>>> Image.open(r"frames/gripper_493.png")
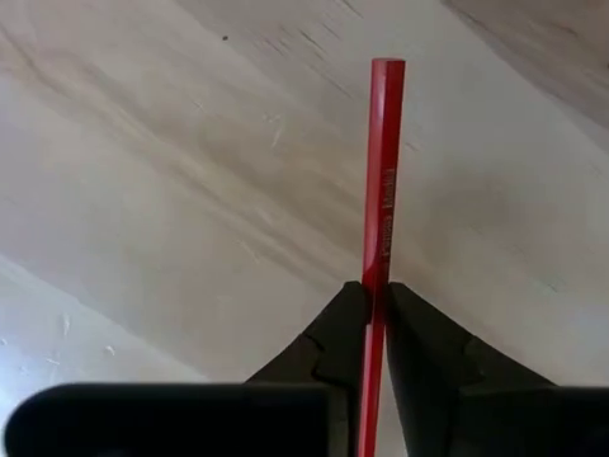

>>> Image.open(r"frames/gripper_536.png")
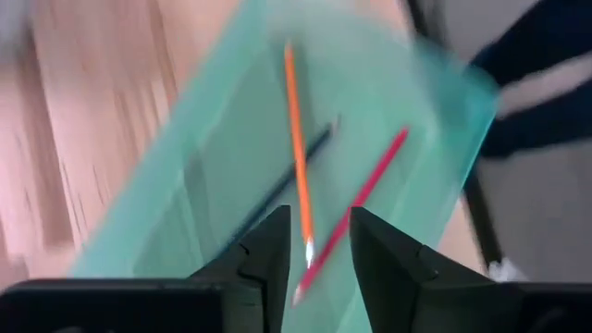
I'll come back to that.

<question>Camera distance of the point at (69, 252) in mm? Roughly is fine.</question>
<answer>224 millimeters</answer>
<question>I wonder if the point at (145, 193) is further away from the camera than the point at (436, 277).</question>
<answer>Yes</answer>
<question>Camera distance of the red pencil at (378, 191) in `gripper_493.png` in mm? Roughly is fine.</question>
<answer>92 millimeters</answer>
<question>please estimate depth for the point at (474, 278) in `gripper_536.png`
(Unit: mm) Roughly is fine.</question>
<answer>60 millimeters</answer>
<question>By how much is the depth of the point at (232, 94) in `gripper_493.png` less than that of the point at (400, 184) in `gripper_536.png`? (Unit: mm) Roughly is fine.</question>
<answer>146 millimeters</answer>
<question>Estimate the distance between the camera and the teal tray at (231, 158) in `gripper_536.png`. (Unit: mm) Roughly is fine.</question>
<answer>248 millimeters</answer>
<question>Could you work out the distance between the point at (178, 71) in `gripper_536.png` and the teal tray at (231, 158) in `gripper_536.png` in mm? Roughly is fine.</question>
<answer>86 millimeters</answer>
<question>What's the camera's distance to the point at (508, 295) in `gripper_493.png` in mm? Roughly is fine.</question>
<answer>128 millimeters</answer>
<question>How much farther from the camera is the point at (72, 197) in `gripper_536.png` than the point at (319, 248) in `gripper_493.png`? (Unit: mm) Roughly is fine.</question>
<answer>101 millimeters</answer>
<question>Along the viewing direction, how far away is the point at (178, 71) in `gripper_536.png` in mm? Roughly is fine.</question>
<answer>250 millimeters</answer>
